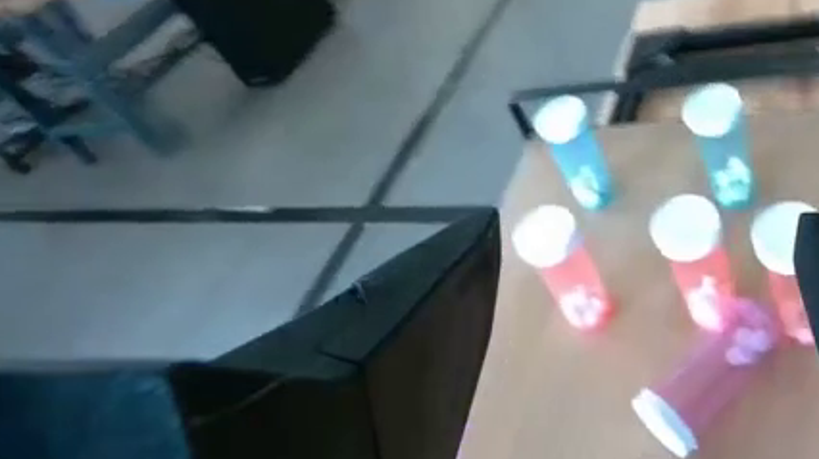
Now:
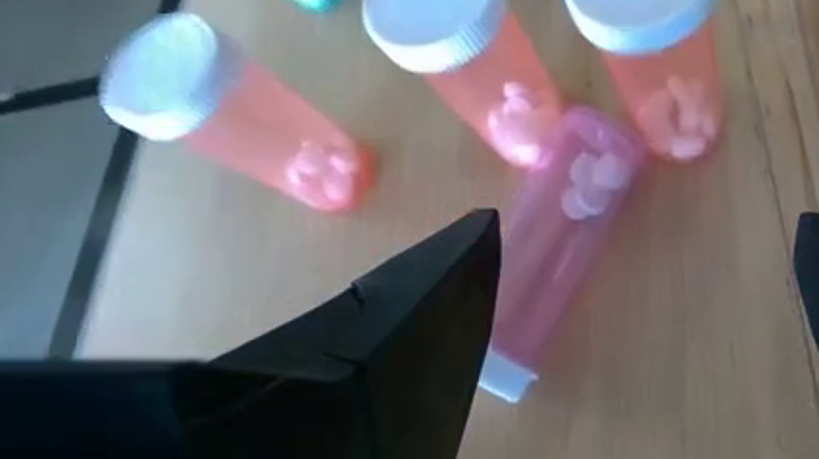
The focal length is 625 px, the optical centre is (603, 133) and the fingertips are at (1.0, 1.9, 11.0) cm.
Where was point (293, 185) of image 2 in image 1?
[568, 309]
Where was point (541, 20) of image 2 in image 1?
[731, 242]
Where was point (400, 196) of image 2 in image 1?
[625, 330]
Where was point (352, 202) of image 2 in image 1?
[597, 327]
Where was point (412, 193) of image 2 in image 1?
[633, 330]
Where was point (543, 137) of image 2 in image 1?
[721, 312]
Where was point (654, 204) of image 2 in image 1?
[783, 366]
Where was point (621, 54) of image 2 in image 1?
[778, 274]
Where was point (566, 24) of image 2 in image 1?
[747, 249]
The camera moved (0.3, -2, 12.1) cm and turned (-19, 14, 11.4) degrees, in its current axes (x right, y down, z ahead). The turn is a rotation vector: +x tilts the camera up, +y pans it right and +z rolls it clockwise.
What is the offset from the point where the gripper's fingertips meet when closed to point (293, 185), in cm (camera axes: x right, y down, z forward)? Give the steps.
Same point in image 1: (568, 309)
Lens distortion: small
Without the rotation = (568, 309) rotated by (19, -14, -11.4) degrees = (429, 119)
Parallax in x = 429 - 293 = 136 px
Pixels from centre = 429 - 603 = -174 px
Depth = (focal length × move right - pixels from centre × move ahead) / parallax = (625 × 0.3 - (-174) × 12.1) / 136 = (187.5 - (-2105.4)) / 136 = 2292.9 / 136 = 16.9 cm
Right of the camera = (x - centre x) × depth / focal length = (293 - 603) × 16.9 / 625 = -8.4 cm
Down from the camera = (y - centre y) × depth / focal length = (185 - 133) × 16.9 / 625 = 1.4 cm
From the fingertips = (right, down, depth) - fingertips = (-8.4, 1.4, 16.9) - (1.0, 1.9, 11.0) = (-9.4, -0.5, 5.9) cm
Would the fingertips close on that exact spot? no
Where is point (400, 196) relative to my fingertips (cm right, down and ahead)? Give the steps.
Same point in image 1: (625, 330)
Lens distortion: small
Without the rotation = (625, 330) rotated by (19, -14, -11.4) degrees = (490, 125)
Parallax in x = 490 - 400 = 90 px
Pixels from centre = 490 - 603 = -113 px
Depth = (focal length × move right - pixels from centre × move ahead) / parallax = (625 × 0.3 - (-113) × 12.1) / 90 = (187.5 - (-1367.3)) / 90 = 1554.8 / 90 = 17.3 cm
Right of the camera = (x - centre x) × depth / focal length = (400 - 603) × 17.3 / 625 = -5.6 cm
Down from the camera = (y - centre y) × depth / focal length = (196 - 133) × 17.3 / 625 = 1.7 cm
From the fingertips = (right, down, depth) - fingertips = (-5.6, 1.7, 17.3) - (1.0, 1.9, 11.0) = (-6.6, -0.2, 6.3) cm
Would the fingertips close on that exact spot? no
